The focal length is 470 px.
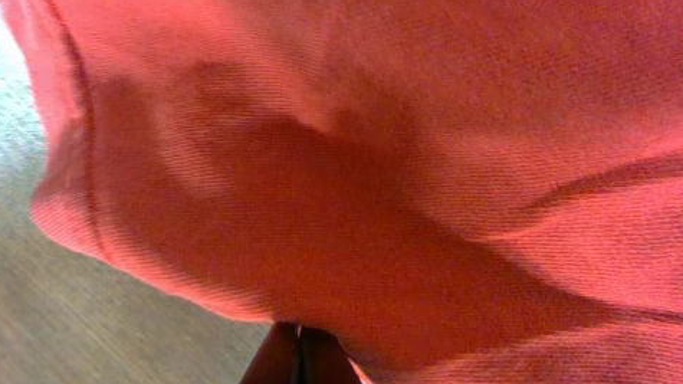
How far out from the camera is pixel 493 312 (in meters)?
0.097

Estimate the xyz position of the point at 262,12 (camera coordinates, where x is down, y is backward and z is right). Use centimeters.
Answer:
(-3.7, -9.2, -1.6)

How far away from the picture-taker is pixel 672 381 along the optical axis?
9.3 cm

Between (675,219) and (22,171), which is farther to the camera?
(22,171)

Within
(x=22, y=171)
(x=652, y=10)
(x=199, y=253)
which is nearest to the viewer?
(x=652, y=10)

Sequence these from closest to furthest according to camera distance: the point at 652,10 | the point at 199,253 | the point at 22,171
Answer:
1. the point at 652,10
2. the point at 199,253
3. the point at 22,171

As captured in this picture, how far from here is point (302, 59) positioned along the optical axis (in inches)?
3.71

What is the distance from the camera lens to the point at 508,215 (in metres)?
0.094

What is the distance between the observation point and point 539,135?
0.088 m

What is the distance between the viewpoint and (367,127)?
9.7cm

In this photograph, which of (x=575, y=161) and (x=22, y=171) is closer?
(x=575, y=161)

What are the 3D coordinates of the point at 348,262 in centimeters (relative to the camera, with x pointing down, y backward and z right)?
(1.5, -9.8, 0.1)

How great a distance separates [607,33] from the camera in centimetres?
7.9

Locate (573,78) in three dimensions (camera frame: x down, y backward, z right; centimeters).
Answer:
(-2.0, -8.3, 4.0)

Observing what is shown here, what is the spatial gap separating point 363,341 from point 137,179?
6.0cm

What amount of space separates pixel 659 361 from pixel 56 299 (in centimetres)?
16.7

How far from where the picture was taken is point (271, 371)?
7.0 cm

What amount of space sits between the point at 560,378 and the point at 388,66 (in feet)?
0.228

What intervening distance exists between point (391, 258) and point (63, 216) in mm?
73

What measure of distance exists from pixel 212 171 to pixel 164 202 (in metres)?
0.012

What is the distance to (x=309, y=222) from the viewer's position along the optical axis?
10.0cm
